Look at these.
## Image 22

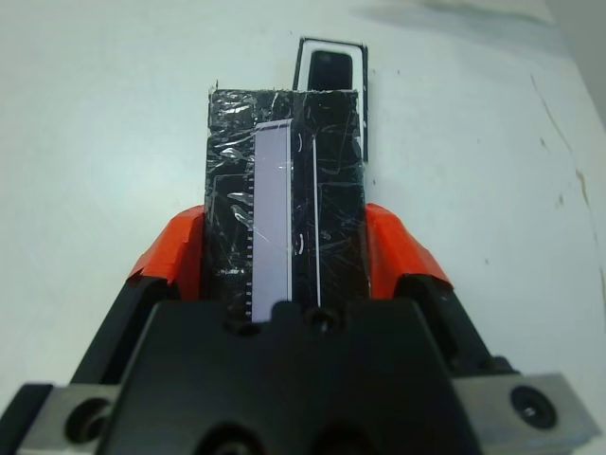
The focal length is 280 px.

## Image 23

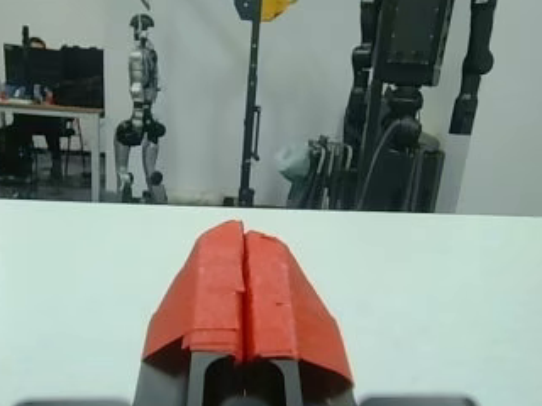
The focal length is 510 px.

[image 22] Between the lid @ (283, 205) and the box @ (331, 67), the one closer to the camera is the lid.
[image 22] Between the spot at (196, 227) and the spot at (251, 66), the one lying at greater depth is the spot at (251, 66).
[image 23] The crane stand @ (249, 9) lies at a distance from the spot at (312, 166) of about 100.5 cm.
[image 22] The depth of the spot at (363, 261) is 10.7 cm.
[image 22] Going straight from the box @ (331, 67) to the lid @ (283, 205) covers 13.0 cm.
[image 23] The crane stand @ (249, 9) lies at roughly 326.7 cm from the camera.
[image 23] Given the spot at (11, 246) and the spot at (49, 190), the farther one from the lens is the spot at (49, 190).
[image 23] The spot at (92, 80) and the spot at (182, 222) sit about 352.8 cm from each other.
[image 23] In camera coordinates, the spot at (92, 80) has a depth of 380.6 cm.
